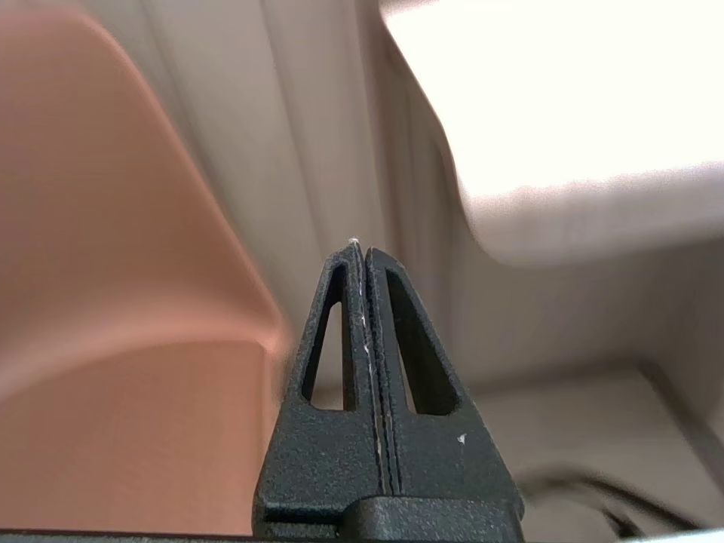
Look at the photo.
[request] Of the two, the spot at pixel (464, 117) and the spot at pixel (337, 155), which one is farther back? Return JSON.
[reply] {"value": "spot at pixel (337, 155)"}
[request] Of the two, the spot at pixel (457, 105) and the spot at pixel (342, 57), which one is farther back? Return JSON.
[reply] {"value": "spot at pixel (342, 57)"}
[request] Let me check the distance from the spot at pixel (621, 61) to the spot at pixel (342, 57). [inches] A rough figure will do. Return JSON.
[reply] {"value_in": 8}
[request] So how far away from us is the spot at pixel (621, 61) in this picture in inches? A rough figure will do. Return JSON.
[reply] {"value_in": 10}
